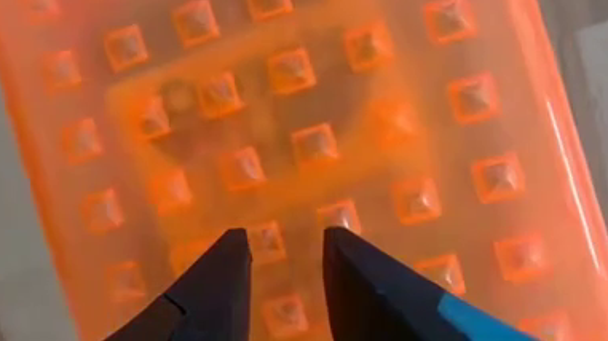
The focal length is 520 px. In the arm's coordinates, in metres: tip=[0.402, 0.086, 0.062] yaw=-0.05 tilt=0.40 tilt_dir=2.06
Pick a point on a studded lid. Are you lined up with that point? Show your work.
Studded lid: at (273, 198)
Where the gripper would land: (299, 239)
Error right in the picture ≈ -0.006 m
Error up in the picture ≈ 0.010 m
Picture right, in the arm's axes = (cos(yaw), sin(yaw)) = (cos(-0.05), sin(-0.05)) = (0.999, -0.050)
Picture up, in the arm's axes = (-sin(yaw), cos(yaw)) = (0.050, 0.999)
Move = error right * picture right + error up * picture up = -0.006 * (0.999, -0.050) + 0.010 * (0.050, 0.999) = (-0.005, 0.010) m
New position = tip + move = (0.402, 0.086) + (-0.005, 0.010) = (0.397, 0.096) m
Distance to move = sqrt((-0.005)^2 + 0.010^2) = 0.011 m
Lined up (within 0.02 m)? 0.011 < 0.02, so yes
